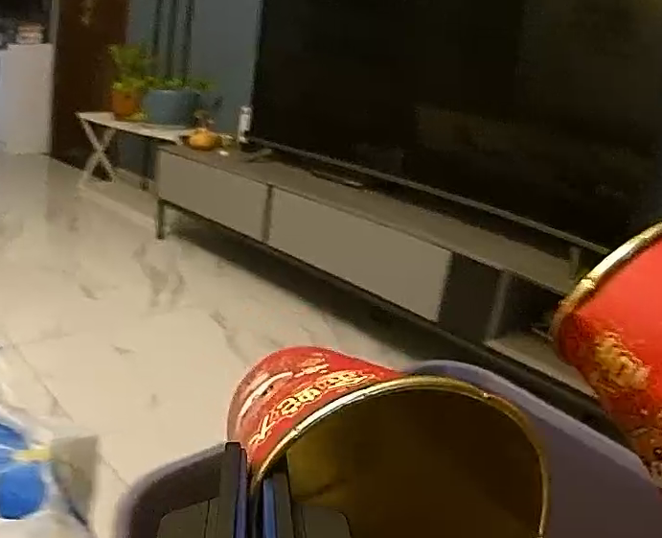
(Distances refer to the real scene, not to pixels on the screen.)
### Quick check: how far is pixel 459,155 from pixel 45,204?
I get 1979 millimetres.

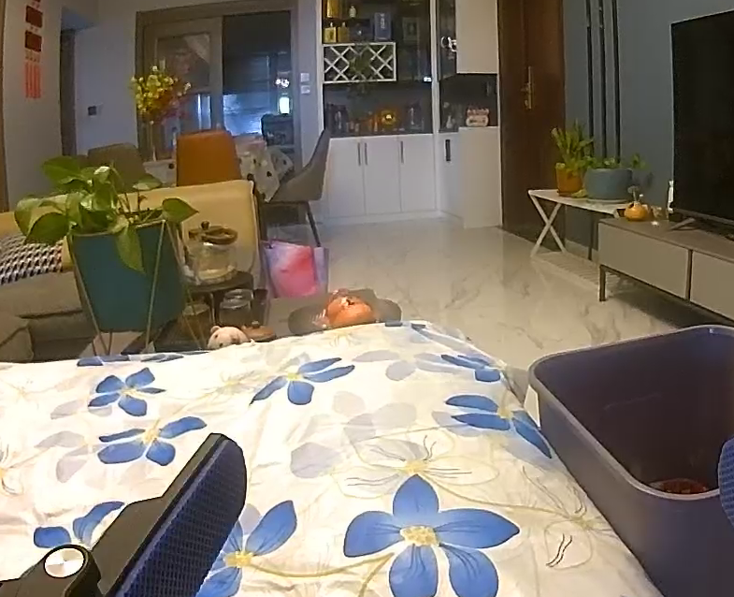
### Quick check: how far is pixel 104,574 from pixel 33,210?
I get 730 millimetres.

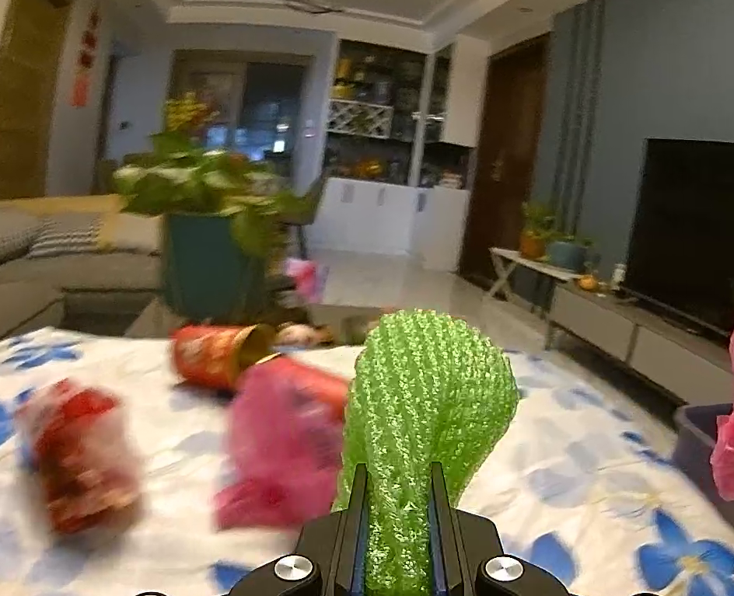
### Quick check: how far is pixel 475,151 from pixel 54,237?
I get 3814 millimetres.

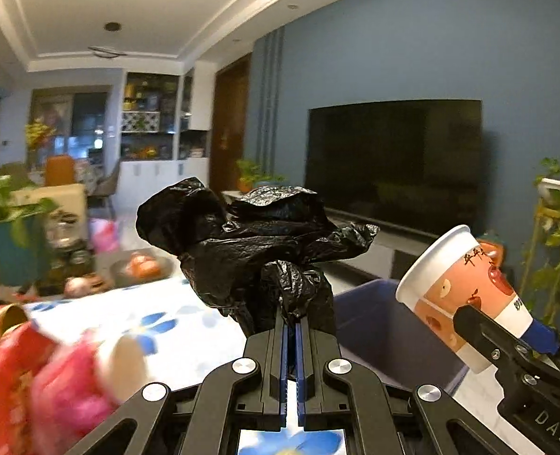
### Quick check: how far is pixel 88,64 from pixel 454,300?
I get 5199 millimetres.

